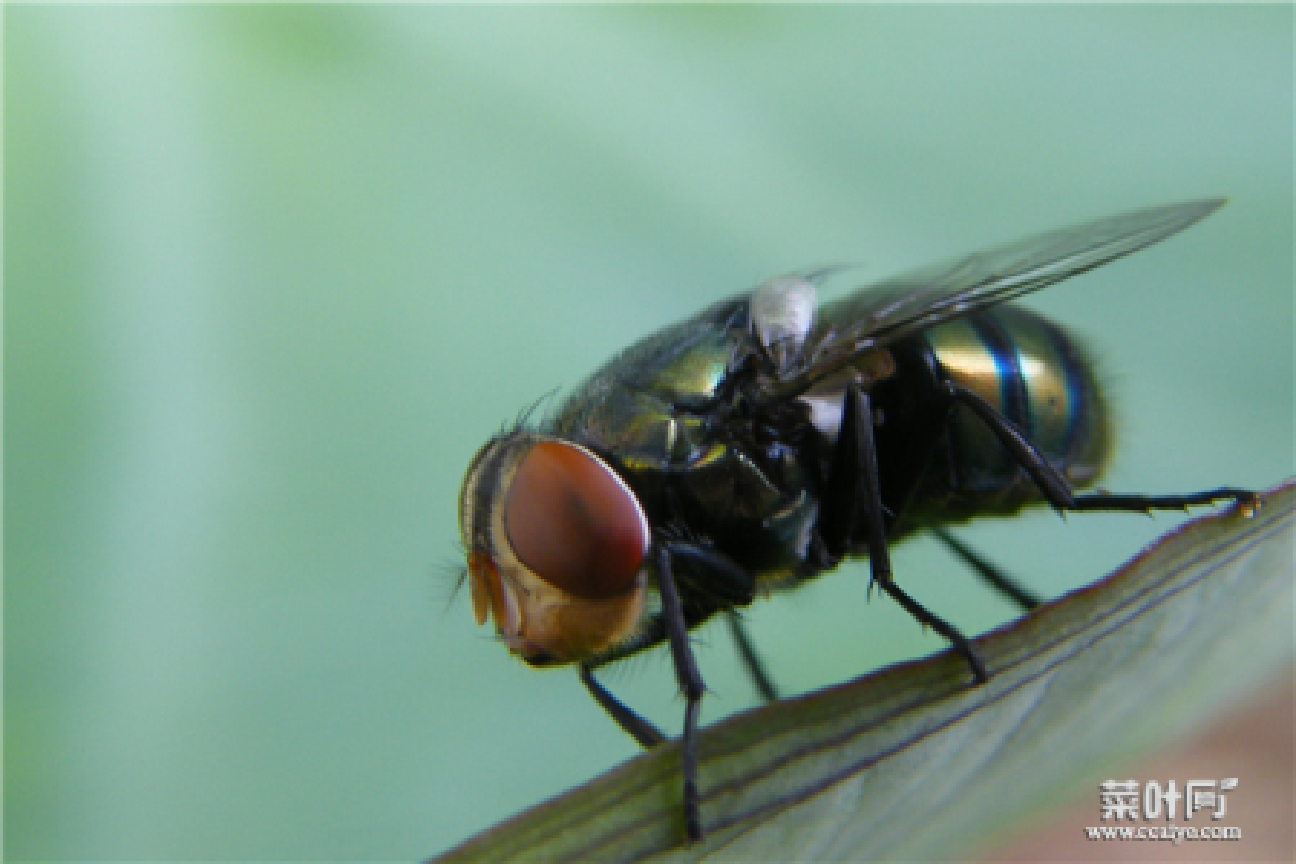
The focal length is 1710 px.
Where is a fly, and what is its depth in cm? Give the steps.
Position in the image: (790, 459)
Edge pixels: (473, 591), (1216, 205)
Size in pixels = √((1216 - 473)² + (591 - 205)²) = 837 px
Real size ≈ 1.2 cm
Depth = focal length × real size / size in pixels = 1710 × 1.2 / 837 = 2.5 cm
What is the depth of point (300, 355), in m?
0.029
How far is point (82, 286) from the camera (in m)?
0.029
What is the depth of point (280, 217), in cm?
3.0
